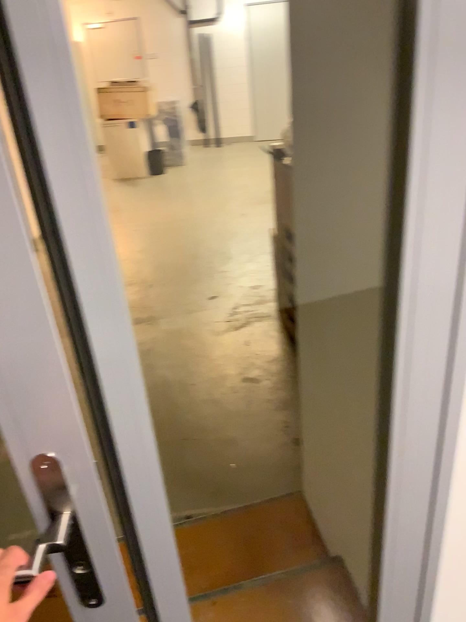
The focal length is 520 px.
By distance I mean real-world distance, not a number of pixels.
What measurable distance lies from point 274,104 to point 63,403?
240 centimetres

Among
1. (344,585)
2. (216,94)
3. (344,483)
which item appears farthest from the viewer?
(216,94)

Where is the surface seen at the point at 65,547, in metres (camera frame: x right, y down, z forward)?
(-0.21, 0.31, 0.66)

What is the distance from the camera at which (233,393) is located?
3.01 m

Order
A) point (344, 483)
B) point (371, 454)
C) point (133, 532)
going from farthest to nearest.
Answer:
point (344, 483) > point (371, 454) > point (133, 532)

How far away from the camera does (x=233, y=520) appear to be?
215 centimetres

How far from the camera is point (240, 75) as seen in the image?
2594 millimetres

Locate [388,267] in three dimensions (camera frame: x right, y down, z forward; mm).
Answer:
(331, -78, 1094)

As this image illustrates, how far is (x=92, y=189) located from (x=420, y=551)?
100 centimetres

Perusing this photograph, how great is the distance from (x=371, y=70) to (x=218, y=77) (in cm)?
192

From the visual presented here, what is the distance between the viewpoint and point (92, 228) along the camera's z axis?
2.16 feet

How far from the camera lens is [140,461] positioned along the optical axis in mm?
830

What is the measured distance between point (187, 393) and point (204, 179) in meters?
1.25

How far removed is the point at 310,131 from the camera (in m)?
1.13

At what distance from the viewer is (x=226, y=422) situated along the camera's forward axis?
2799 millimetres

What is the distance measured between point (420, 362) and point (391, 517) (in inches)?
15.7

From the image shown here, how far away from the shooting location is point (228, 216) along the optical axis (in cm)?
297

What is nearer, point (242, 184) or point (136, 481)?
point (136, 481)

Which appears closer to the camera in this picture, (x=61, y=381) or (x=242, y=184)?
(x=61, y=381)

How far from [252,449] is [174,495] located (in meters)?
0.46

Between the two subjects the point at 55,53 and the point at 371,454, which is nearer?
the point at 55,53

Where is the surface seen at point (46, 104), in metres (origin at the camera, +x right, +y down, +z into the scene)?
(-0.22, -0.23, 0.60)

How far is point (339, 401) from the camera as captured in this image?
4.69 ft
